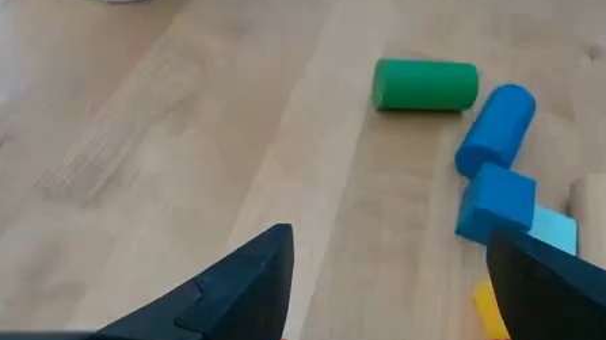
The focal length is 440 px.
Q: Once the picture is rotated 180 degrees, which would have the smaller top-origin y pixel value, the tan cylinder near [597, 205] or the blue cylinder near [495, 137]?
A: The tan cylinder.
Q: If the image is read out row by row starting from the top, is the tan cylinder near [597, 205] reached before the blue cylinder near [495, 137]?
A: No.
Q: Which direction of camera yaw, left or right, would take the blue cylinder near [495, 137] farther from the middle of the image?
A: Left.
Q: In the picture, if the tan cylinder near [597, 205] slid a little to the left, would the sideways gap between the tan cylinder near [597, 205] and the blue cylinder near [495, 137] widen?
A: No.
